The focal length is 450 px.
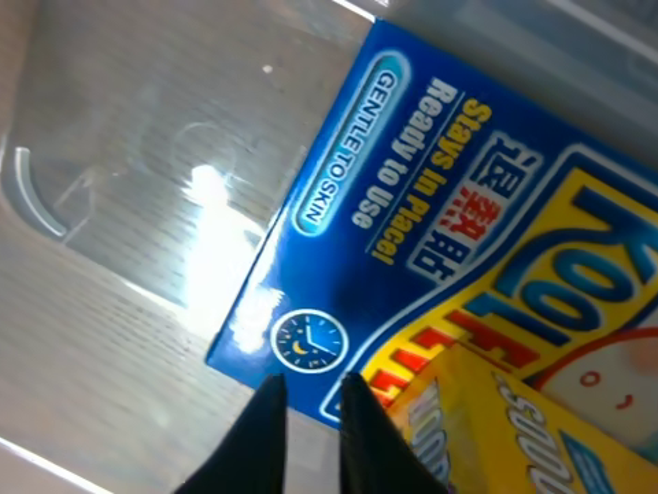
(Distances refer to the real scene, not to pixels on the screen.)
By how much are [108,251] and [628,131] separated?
0.537 ft

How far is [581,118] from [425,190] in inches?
2.30

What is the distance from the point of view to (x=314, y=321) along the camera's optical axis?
11.5 centimetres

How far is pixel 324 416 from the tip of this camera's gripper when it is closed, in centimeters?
3.3

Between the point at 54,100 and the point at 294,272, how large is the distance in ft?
0.313

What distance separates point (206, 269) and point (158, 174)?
34 millimetres

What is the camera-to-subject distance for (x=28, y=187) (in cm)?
14.4

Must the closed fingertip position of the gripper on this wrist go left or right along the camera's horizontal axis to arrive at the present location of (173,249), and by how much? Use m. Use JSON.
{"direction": "left", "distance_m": 0.048}

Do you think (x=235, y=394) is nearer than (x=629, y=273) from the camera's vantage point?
No

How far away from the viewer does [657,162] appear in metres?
0.127

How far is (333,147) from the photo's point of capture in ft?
0.325

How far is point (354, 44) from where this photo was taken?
0.122 m

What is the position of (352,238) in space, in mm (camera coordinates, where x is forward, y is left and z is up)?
(106, -6, 2)

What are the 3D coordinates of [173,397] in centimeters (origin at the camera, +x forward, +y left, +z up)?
(16.8, 6.0, -5.7)

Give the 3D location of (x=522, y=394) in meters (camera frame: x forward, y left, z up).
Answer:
(0.110, -0.047, -0.036)

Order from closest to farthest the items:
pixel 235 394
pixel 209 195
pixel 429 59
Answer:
pixel 429 59 → pixel 209 195 → pixel 235 394

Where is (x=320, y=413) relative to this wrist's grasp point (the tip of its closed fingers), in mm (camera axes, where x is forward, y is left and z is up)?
(30, -1, -12)

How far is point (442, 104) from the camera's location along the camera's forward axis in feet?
0.309

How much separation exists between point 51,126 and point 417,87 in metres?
0.115

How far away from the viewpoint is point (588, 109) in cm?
12.4

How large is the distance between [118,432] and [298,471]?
74 mm

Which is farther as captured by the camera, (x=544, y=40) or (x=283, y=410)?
(x=544, y=40)

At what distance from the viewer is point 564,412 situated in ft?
0.382

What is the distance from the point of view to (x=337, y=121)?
0.097 meters

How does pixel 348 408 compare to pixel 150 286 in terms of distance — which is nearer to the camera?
pixel 348 408

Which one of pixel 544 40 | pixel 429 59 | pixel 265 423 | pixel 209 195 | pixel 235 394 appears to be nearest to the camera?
pixel 265 423

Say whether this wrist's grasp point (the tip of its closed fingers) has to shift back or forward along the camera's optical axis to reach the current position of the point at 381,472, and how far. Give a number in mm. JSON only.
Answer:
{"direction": "back", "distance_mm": 37}
